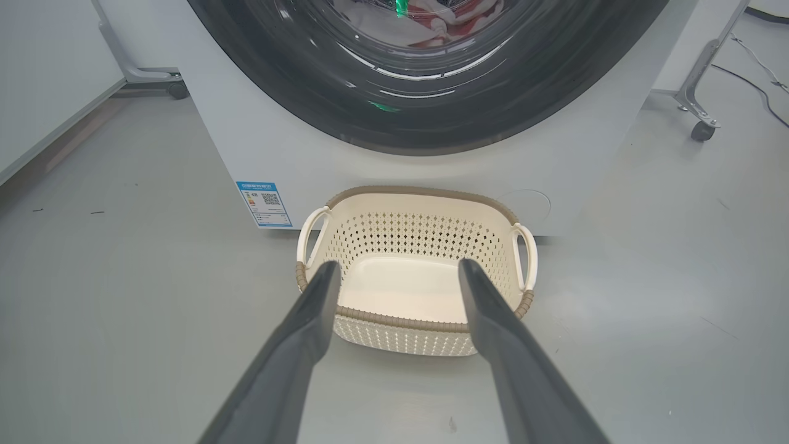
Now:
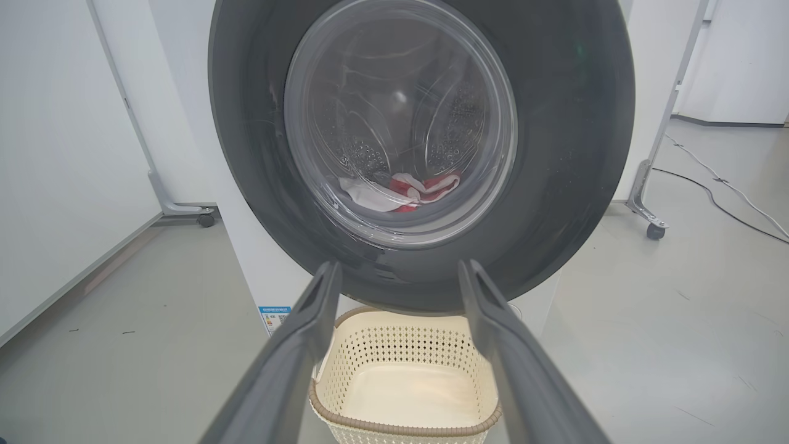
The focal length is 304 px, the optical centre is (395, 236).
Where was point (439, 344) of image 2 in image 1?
[449, 235]
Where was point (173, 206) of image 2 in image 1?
[136, 71]
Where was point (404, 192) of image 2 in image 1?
[426, 23]
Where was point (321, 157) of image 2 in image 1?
out of view
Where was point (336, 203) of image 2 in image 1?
[328, 30]
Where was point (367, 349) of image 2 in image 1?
[367, 237]
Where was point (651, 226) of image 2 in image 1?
[700, 124]
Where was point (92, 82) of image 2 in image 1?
out of view
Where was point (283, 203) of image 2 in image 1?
[248, 22]
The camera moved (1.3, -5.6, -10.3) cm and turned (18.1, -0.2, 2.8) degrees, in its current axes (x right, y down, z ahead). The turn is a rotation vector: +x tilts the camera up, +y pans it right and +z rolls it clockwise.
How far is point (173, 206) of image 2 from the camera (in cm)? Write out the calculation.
Match in image 1: (136, 71)
Lens distortion: too large to triangulate
Depth by eye ≈ 112.4 cm
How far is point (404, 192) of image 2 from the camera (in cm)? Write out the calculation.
Match in image 1: (426, 23)
Lens distortion: small
With the camera's turn undone = (426, 23) rotated by (-18.1, 0.2, -2.8) degrees = (416, 142)
Parallax in y = 142 - 192 = -50 px
Pixels from centre = 142 - 236 = -94 px
Depth = (focal length * move down - pixels from centre * move ahead) / parallax = (304 * (-5.6) - (-94) * (-10.3)) / (-50) = (-1702.4 - 968.2) / (-50) = -2670.6 / (-50) = 53.4 cm
